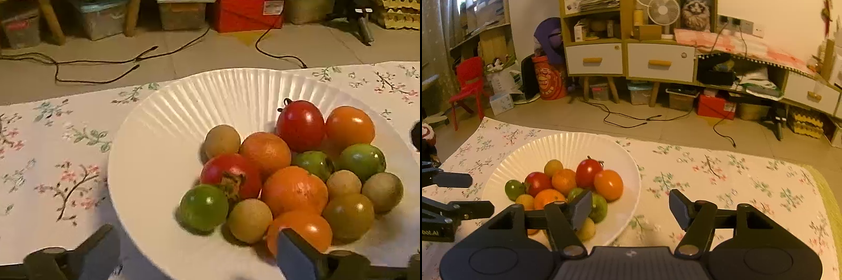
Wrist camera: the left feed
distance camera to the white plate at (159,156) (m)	0.254
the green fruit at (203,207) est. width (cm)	2.8
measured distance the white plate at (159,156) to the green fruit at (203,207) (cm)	6.1
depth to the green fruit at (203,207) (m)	0.209
